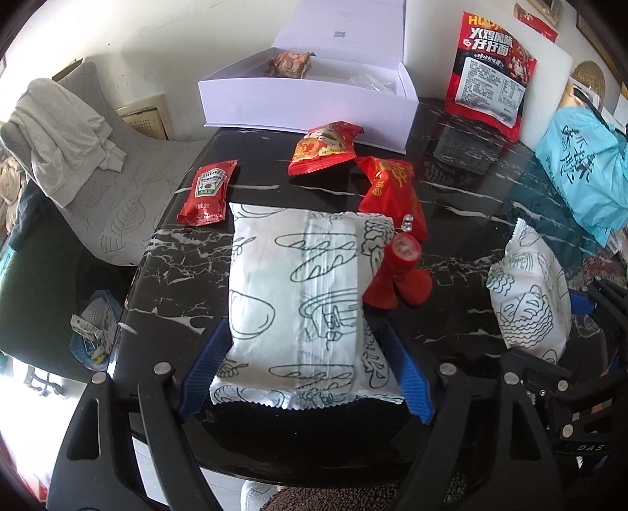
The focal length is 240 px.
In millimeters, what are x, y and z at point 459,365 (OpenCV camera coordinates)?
(89, 66, 108)

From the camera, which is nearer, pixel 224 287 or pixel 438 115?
pixel 224 287

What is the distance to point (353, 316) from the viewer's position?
87 millimetres

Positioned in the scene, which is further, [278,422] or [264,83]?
[264,83]

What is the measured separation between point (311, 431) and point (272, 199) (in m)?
0.150

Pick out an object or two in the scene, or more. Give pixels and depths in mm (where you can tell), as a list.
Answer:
- blue bag (585, 173)
- black marble table (176, 267): 140 mm
- brown snack pack (289, 65): 258 mm
- large red noodle bag (491, 70)
- open white box (305, 102): 192 mm
- ketchup sachet (207, 192): 163 mm

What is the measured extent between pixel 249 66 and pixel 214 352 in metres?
0.358

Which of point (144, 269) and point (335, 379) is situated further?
point (144, 269)

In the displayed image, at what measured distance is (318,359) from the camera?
83mm

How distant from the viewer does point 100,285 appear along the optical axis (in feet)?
1.881

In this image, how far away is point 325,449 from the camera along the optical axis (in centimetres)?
8.8

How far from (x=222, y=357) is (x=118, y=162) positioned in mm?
799

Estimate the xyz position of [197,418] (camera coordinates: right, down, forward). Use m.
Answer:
(-0.056, 0.086, 0.093)

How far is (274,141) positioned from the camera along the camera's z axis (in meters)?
0.216

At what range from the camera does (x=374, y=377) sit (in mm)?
86

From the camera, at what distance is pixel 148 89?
1.871 ft

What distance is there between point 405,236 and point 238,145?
179 millimetres

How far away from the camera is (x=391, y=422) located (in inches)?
3.71
